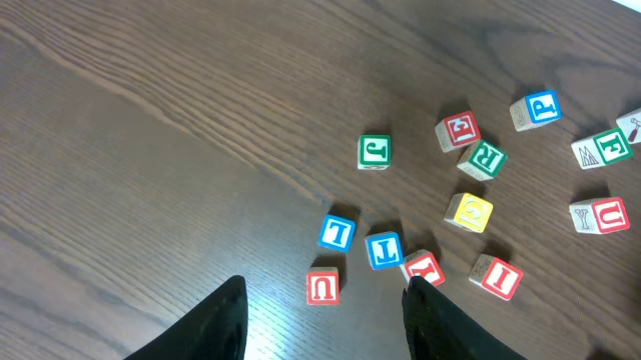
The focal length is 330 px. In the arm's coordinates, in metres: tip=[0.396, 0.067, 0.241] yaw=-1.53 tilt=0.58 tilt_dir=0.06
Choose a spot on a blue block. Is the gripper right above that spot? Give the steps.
Blue block: at (339, 228)
Going straight down, the gripper lands at: (323, 244)
Gap right in the image ≈ 0.014 m
Gap up in the image ≈ 0.015 m
Image right, in the arm's axes = (cos(yaw), sin(yaw)) = (cos(-1.53), sin(-1.53)) = (0.041, -0.999)
Image up, in the arm's axes = (-sin(yaw), cos(yaw)) = (0.999, 0.041)
Move = gap right · image right + gap up · image up = 0.014 · (0.041, -0.999) + 0.015 · (0.999, 0.041) = (0.016, -0.013) m
Goal = tip + move = (0.396, 0.067) + (0.016, -0.013) = (0.412, 0.054) m
Length of the move = √(0.016² + (-0.013)²) = 0.021 m
Lined up (within 0.02 m)? 0.021 ≥ 0.02, so no
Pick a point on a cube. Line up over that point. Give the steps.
Cube: at (468, 211)
Going straight down, the gripper lands at: (323, 244)
Gap right in the image ≈ 0.137 m
Gap up in the image ≈ 0.032 m
Image right, in the arm's axes = (cos(yaw), sin(yaw)) = (cos(-1.53), sin(-1.53)) = (0.041, -0.999)
Image up, in the arm's axes = (-sin(yaw), cos(yaw)) = (0.999, 0.041)
Move = gap right · image right + gap up · image up = 0.137 · (0.041, -0.999) + 0.032 · (0.999, 0.041) = (0.038, -0.136) m
Goal = tip + move = (0.396, 0.067) + (0.038, -0.136) = (0.434, -0.069) m
Length of the move = √(0.038² + (-0.136)²) = 0.141 m
Lined up to begin with (within 0.02 m)? 0.141 ≥ 0.02, so no
